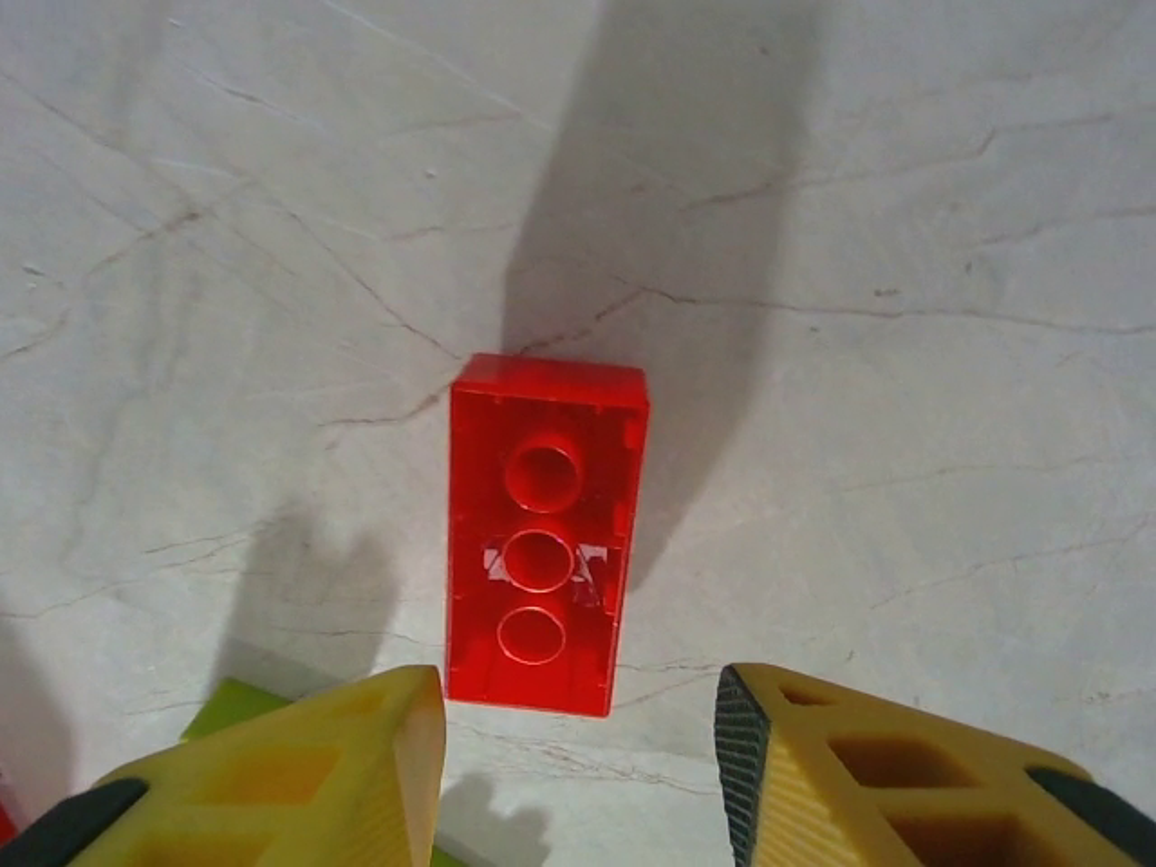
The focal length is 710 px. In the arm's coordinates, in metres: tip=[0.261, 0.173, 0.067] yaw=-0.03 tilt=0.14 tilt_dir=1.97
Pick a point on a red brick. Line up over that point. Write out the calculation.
Red brick: pixel (542, 533)
Where the gripper would land: (590, 581)
Gap right in the image ≈ -0.008 m
Gap up in the image ≈ 0.009 m
Image right, in the arm's axes = (cos(yaw), sin(yaw)) = (cos(-0.03), sin(-0.03)) = (1.000, -0.030)
Image up, in the arm's axes = (-sin(yaw), cos(yaw)) = (0.030, 1.000)
Move = gap right × image right + gap up × image up = -0.008 × (1.000, -0.030) + 0.009 × (0.030, 1.000) = (-0.008, 0.009) m
Target = tip + move = (0.261, 0.173) + (-0.008, 0.009) = (0.253, 0.182) m
Length of the move = √((-0.008)² + 0.009²) = 0.012 m
Lined up to begin with (within 0.02 m)? 0.012 < 0.02, so yes
